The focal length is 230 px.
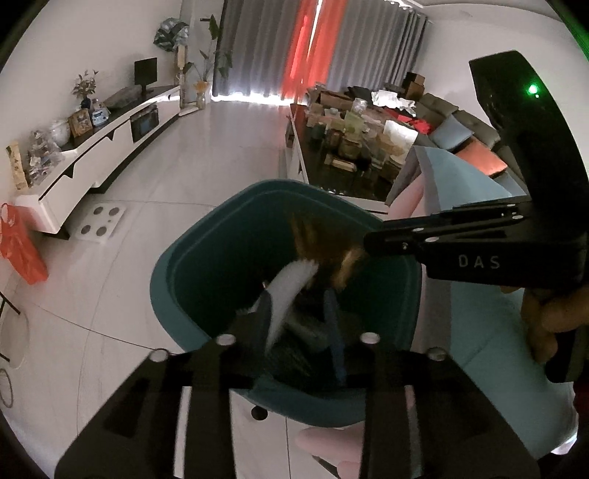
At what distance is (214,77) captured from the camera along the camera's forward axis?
2.575 meters

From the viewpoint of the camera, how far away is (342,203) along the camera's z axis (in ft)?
0.740

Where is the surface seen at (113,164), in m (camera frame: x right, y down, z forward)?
(-1.284, -0.517, 1.128)

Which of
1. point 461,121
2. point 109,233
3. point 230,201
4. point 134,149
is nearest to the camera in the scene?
point 230,201

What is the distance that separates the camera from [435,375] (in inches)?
2.06

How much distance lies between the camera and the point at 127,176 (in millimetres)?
1245

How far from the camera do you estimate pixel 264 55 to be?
2515 millimetres

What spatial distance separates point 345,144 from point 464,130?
5.513ft

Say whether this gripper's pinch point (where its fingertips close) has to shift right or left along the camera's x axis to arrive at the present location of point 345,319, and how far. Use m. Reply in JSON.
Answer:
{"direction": "right", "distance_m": 0.021}

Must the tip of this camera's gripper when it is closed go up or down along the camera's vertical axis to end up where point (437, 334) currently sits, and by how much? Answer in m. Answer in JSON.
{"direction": "down", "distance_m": 0.031}

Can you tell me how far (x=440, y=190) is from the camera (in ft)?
0.783

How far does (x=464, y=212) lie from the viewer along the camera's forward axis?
123 millimetres

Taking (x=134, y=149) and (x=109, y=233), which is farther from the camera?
(x=134, y=149)

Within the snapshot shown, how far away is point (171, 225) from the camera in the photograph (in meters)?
1.032

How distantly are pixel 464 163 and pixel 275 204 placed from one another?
332 mm

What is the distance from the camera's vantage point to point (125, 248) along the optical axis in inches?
33.75

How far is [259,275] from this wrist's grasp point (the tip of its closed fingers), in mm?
152

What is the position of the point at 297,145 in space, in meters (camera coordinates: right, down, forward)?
(0.000, -0.458, 1.044)

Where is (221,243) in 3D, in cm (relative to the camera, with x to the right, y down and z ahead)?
(-6.6, 0.4, 19.1)

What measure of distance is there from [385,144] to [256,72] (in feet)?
9.746

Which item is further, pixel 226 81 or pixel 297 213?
pixel 226 81

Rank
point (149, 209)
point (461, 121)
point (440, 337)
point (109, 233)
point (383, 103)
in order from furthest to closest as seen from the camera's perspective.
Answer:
point (383, 103) > point (461, 121) > point (149, 209) > point (109, 233) > point (440, 337)

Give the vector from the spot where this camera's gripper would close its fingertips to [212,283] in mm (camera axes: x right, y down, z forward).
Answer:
(-77, 6, 64)

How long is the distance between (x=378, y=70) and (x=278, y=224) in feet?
12.686

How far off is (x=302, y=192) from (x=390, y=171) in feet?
2.656

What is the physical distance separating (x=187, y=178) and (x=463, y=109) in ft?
10.135

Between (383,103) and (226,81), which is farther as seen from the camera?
(226,81)
